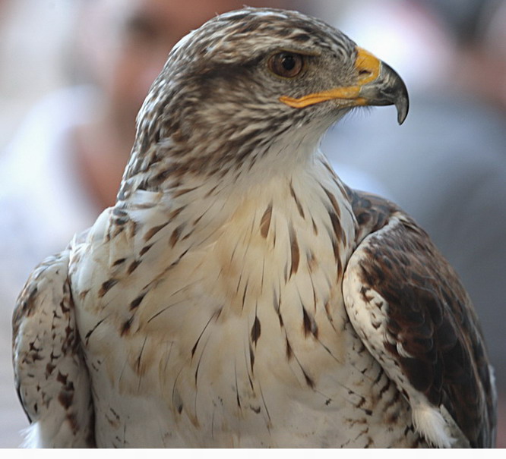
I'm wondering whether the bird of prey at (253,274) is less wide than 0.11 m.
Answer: No.
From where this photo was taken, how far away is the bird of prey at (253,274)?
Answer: Roughly 0.46 m from the viewpoint.
